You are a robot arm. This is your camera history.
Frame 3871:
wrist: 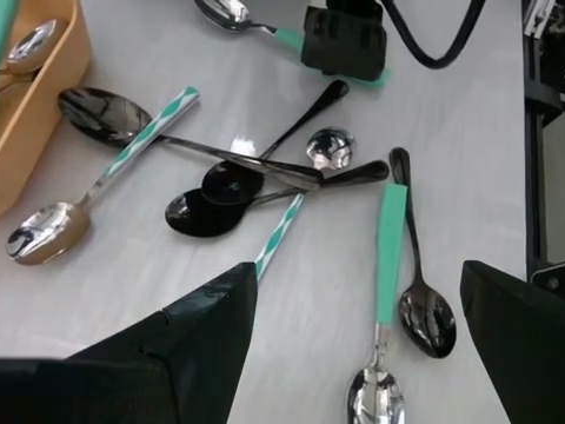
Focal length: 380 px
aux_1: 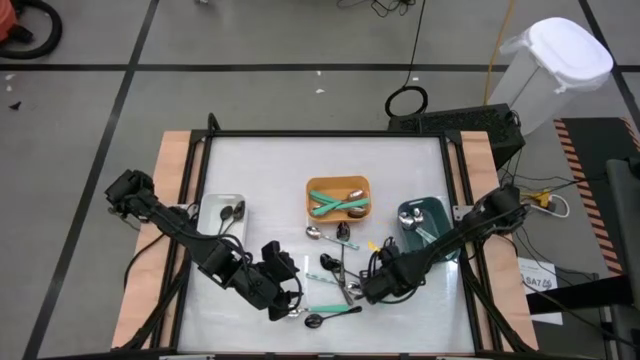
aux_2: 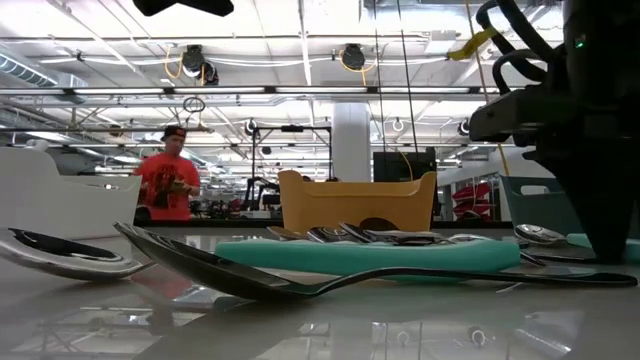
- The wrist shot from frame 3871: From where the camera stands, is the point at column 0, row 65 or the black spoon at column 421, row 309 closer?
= black spoon at column 421, row 309
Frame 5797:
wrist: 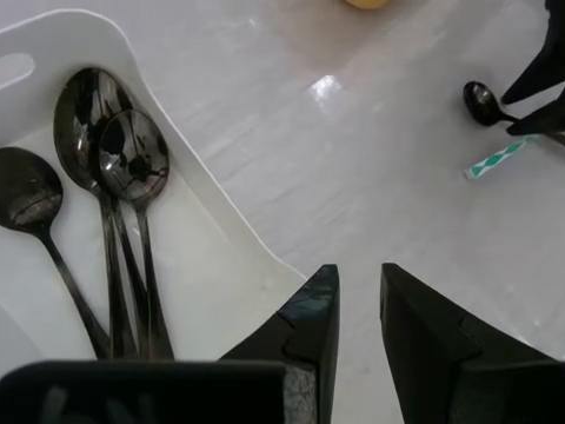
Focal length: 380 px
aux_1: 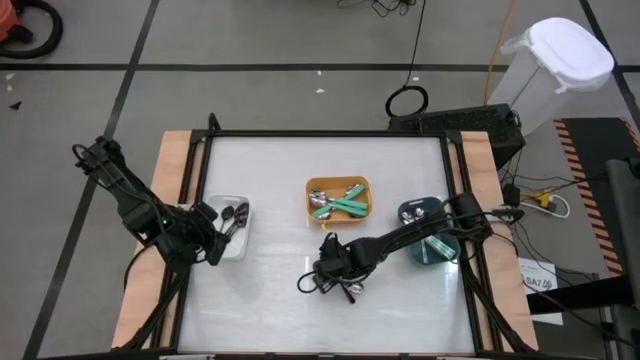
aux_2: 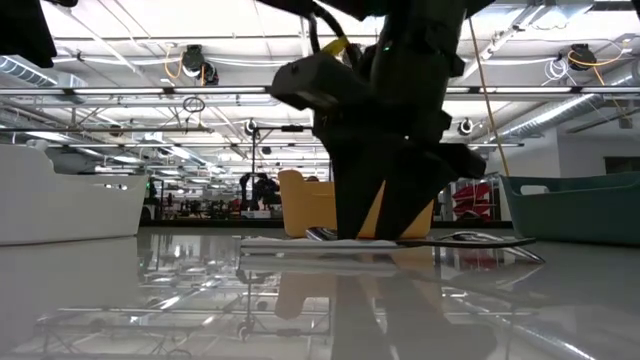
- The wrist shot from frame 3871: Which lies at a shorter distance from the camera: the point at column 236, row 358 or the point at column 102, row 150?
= point at column 236, row 358
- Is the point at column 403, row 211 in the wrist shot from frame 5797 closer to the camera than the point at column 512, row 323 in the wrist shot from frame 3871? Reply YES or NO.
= NO
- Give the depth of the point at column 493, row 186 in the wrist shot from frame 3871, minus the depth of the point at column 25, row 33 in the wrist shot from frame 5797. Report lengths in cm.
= 12.5
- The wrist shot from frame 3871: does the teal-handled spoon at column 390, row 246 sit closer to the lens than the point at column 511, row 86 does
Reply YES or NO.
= YES
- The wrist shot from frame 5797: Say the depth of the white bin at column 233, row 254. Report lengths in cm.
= 26.8
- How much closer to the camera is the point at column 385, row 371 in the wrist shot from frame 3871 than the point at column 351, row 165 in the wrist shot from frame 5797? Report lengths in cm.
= 5.5
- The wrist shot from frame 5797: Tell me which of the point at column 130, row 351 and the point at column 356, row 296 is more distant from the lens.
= point at column 356, row 296
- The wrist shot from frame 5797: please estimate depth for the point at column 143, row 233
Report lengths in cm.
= 25.1
